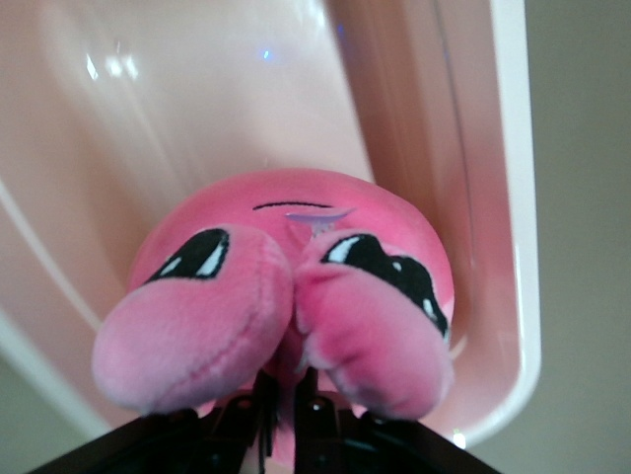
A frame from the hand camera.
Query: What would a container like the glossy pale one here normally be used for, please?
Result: Holding or storing things.
Query: Are the camera and the spot at (319, 253) more than 9 cm apart? Format: JSON
Result: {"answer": true}
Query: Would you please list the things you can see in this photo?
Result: A pink plush toy, a glossy pale pink bin and a black gripper are in view.
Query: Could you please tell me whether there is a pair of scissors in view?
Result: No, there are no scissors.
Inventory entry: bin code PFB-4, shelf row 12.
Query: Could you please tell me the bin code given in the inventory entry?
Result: The bin code in the entry is PFB-4.
